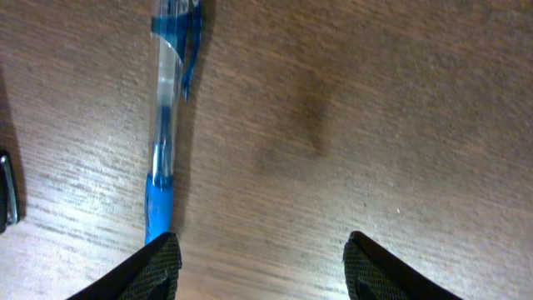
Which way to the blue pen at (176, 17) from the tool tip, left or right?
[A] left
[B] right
A

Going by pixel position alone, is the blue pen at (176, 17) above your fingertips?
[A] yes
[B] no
A

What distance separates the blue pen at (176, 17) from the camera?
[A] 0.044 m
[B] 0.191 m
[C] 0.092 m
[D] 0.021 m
C

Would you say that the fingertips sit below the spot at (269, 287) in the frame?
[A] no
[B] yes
A

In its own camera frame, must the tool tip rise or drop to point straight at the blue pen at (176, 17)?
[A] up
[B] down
A

